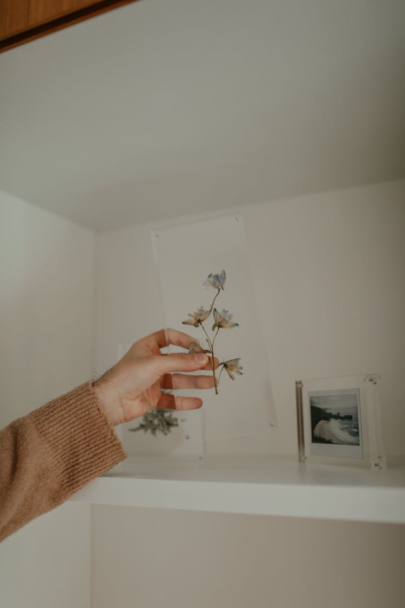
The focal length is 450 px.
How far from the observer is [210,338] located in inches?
29.5

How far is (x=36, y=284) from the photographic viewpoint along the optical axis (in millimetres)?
986

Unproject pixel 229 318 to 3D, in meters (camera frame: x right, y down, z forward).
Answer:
(0.04, 0.02, 0.75)

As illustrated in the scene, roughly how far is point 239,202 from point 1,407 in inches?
26.5

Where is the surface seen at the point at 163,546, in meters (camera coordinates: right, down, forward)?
(-0.09, 0.54, 1.01)

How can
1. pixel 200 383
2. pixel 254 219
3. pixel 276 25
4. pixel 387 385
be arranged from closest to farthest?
1. pixel 276 25
2. pixel 200 383
3. pixel 387 385
4. pixel 254 219

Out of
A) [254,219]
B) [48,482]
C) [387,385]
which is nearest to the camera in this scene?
[48,482]

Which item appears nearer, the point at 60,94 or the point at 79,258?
the point at 60,94

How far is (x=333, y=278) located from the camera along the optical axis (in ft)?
3.20

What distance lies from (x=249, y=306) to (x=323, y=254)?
319 millimetres

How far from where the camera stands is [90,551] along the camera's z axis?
1.08 meters

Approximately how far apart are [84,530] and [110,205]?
0.77 m

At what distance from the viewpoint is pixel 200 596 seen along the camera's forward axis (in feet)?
3.13

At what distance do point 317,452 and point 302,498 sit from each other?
24 cm

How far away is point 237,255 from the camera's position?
771mm

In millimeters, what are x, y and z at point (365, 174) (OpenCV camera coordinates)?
(334, -264, 921)

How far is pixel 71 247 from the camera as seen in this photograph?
1.12m

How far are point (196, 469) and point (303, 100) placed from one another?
0.61m

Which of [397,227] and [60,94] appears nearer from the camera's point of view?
[60,94]

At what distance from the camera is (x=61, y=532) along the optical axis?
1.00 m

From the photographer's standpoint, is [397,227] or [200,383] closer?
[200,383]

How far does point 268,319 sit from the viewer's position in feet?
3.32

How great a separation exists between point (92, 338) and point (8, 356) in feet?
0.96
